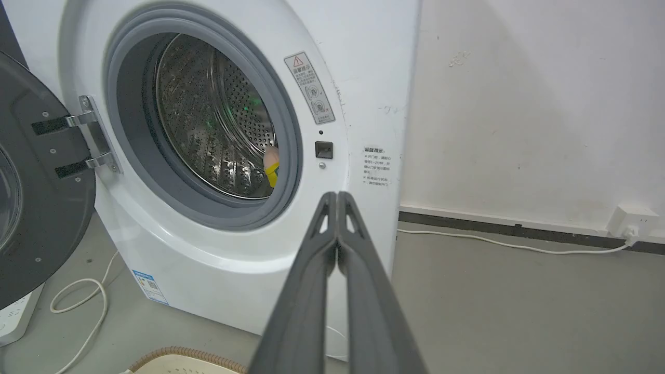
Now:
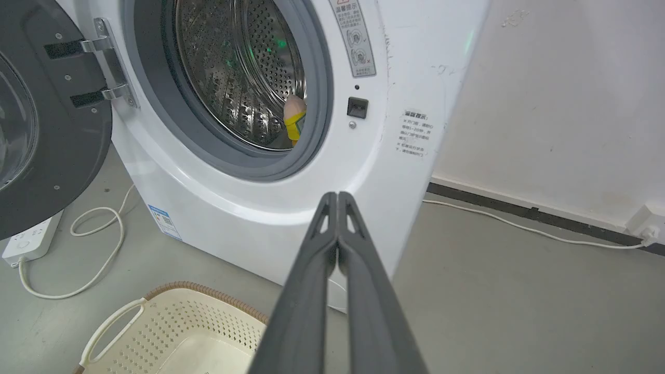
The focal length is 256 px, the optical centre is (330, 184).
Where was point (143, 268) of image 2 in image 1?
[127, 340]
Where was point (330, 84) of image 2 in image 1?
[297, 132]
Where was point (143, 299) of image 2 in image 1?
[128, 371]
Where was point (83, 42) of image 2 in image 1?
[68, 118]
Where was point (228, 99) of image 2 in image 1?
[210, 157]
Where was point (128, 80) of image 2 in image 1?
[111, 148]
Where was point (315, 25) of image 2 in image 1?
[277, 85]
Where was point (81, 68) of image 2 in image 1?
[66, 141]
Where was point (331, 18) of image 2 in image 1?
[290, 79]
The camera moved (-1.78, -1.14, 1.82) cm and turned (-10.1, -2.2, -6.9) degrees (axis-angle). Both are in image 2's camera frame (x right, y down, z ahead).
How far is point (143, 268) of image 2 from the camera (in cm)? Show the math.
In image 1: (127, 340)
Lens distortion: too large to triangulate
Depth by eye ≈ 65.2 cm
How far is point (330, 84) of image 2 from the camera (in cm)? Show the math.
In image 1: (297, 132)
Lens distortion: small
With the camera's turn undone = (297, 132) rotated by (10.1, 2.2, 6.9) degrees = (315, 80)
Disparity in x = 315 - 330 = -15 px
Pixels from centre = 315 - 330 = -15 px
Depth = (focal length * move right - pixels from centre * move ahead) / disparity = (256 * (-1.78) - (-15) * 1.82) / (-15) = (-455.68 - (-27.3)) / (-15) = -428.38 / (-15) = 28.6 cm
